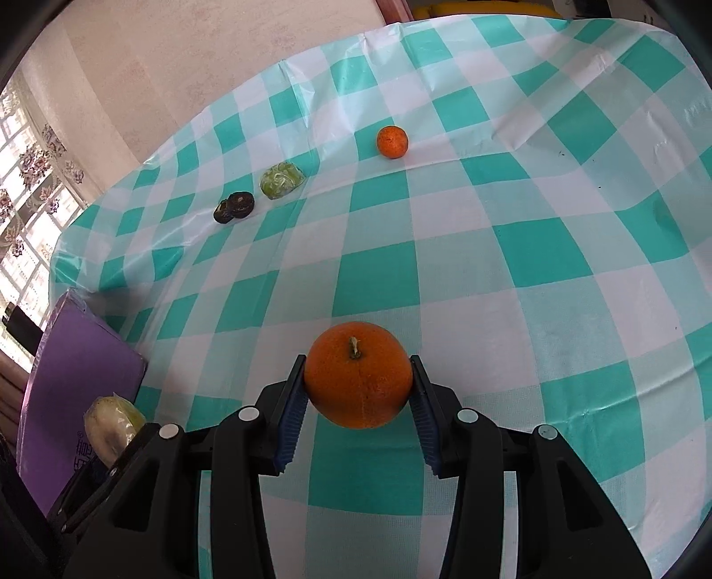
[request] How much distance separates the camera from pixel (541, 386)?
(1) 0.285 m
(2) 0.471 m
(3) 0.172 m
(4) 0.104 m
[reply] 4
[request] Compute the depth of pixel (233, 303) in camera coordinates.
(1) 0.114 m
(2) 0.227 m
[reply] 2
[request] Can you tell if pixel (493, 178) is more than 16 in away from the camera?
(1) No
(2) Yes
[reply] 1
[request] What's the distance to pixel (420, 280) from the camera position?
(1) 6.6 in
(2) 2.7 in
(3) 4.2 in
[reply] 1
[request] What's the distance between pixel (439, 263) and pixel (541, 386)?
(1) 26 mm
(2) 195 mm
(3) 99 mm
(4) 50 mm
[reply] 3
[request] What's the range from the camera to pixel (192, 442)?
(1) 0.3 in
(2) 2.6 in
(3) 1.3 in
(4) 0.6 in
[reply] 2
